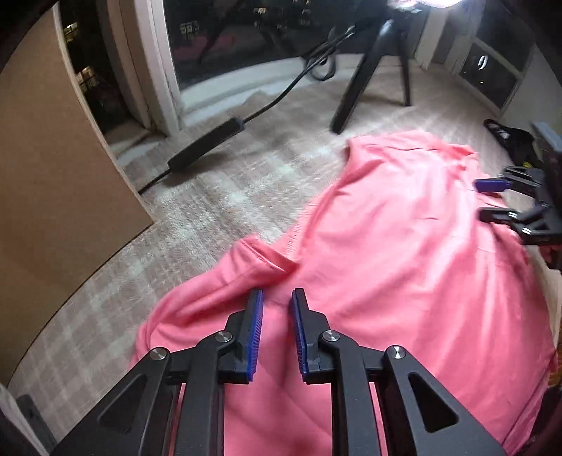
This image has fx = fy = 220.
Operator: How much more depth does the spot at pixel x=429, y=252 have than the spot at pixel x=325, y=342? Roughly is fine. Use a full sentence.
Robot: With the spot at pixel x=325, y=342 set to zero depth, the spot at pixel x=429, y=252 sits at 66 mm.
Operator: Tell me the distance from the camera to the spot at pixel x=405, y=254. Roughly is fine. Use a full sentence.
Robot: The distance from the camera to the spot at pixel x=405, y=254 is 141 mm.
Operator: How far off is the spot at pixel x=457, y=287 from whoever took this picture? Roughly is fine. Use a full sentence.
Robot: Along the camera's viewing axis, the spot at pixel x=457, y=287 is 128 mm out.
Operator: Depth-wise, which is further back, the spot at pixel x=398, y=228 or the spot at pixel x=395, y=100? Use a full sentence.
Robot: Depth comparison of the spot at pixel x=398, y=228 and the spot at pixel x=395, y=100: the farther is the spot at pixel x=395, y=100.
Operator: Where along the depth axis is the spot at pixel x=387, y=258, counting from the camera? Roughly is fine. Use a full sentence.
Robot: The spot at pixel x=387, y=258 is at a depth of 141 mm.
